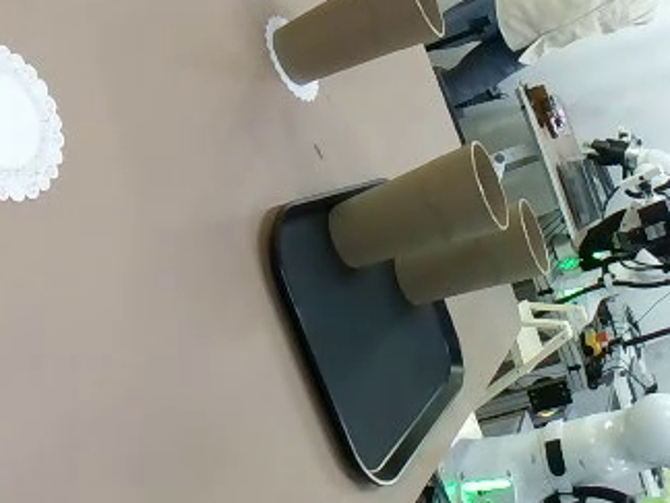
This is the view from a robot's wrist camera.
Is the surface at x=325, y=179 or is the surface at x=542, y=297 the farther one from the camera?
the surface at x=542, y=297

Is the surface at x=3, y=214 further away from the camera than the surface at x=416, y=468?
no

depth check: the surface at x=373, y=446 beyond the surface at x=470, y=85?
no

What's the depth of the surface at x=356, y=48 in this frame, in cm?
70.9 cm

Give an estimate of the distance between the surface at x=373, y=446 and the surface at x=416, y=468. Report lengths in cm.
9.0 cm

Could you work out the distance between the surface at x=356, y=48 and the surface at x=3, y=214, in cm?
42.0 cm

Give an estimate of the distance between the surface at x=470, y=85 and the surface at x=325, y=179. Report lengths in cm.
220.3 cm

